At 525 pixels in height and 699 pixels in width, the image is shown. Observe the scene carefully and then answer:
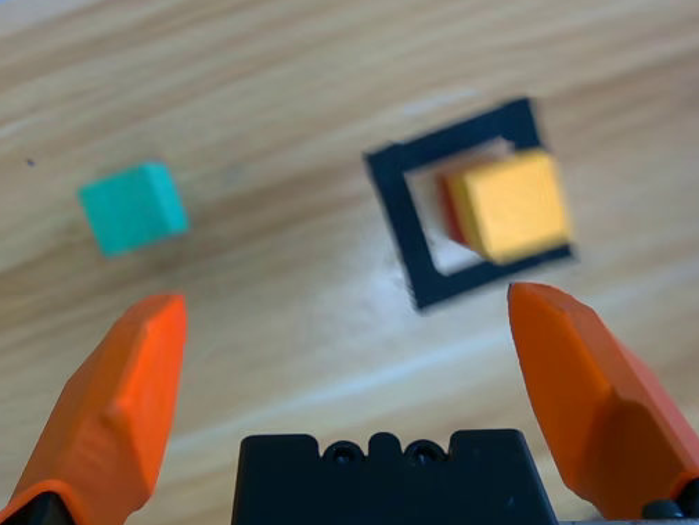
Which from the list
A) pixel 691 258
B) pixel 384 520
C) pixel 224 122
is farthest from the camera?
pixel 691 258

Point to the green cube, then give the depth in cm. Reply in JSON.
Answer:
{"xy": [132, 209], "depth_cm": 28.1}

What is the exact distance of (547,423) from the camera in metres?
0.120

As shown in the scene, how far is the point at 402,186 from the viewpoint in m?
0.327

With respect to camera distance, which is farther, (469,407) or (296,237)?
(469,407)

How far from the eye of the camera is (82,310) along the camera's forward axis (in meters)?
0.329

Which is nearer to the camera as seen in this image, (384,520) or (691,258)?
(384,520)

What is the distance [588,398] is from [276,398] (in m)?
0.264

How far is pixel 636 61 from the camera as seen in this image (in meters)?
0.323

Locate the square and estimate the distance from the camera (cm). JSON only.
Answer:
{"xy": [399, 204], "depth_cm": 32.8}

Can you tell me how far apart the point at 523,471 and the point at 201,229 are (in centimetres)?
28.1

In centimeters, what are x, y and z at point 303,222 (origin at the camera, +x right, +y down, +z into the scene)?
(-2.8, -2.4, 32.7)

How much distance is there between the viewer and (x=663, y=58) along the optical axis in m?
0.323

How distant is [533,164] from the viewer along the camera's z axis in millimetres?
249

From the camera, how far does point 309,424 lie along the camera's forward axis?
1.137ft

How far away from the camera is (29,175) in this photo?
0.315m

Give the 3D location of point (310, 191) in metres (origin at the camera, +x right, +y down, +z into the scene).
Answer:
(-0.023, -0.042, 0.325)

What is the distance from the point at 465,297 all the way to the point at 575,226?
7.7cm

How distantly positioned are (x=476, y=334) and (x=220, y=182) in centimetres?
18.2
